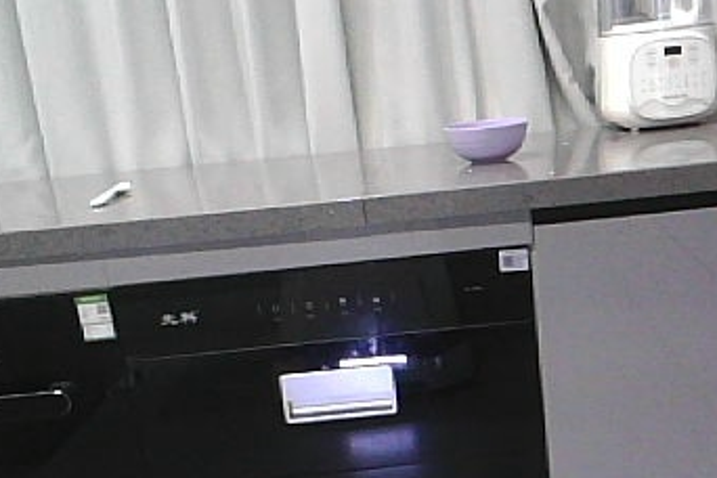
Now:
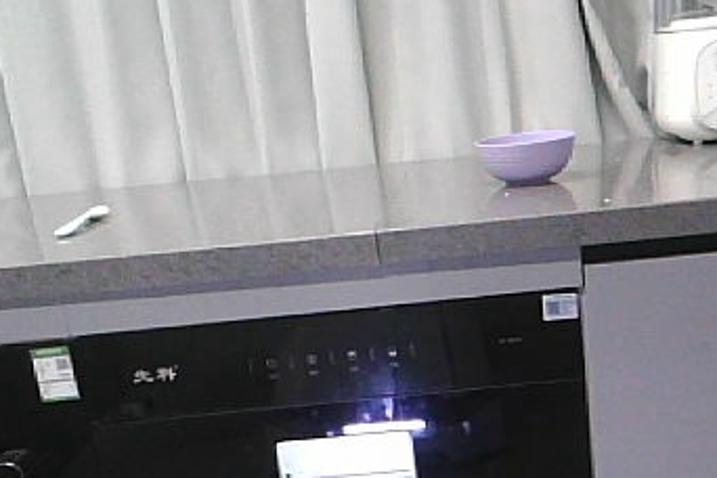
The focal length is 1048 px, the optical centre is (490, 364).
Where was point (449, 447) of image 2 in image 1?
[426, 378]
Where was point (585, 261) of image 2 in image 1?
[535, 222]
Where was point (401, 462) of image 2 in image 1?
[384, 391]
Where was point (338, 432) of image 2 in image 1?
[332, 366]
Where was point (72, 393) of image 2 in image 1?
[109, 333]
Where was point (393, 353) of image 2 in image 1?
[376, 299]
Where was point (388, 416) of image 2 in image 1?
[373, 352]
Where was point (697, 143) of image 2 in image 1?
[634, 130]
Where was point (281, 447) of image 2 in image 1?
[284, 379]
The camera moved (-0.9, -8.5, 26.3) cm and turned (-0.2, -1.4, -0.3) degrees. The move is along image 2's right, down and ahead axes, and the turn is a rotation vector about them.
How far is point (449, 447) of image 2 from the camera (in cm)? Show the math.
Same point in image 1: (426, 378)
Lens distortion: small
Without the rotation = (426, 378) rotated by (0.2, 1.4, 0.3) degrees = (452, 374)
Shift in y = 374 − 447 = -73 px
Pixels from centre = 374 − 364 = 10 px
Depth = (focal length × move down − pixels from centre × move ahead) ÷ shift = (1048 × (-8.5) − 10 × 26.3) ÷ (-73) = (-8908 − 263) ÷ (-73) = -9171 ÷ (-73) = 125.6 cm
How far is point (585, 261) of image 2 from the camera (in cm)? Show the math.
Same point in image 1: (535, 222)
Lens distortion: small
Without the rotation = (535, 222) rotated by (0.2, 1.4, 0.3) degrees = (561, 218)
Shift in y = 218 − 261 = -43 px
Pixels from centre = 218 − 364 = -146 px
Depth = (focal length × move down − pixels from centre × move ahead) ÷ shift = (1048 × (-8.5) − (-146) × 26.3) ÷ (-43) = (-8908 − (-3839.8)) ÷ (-43) = -5068.2 ÷ (-43) = 117.9 cm
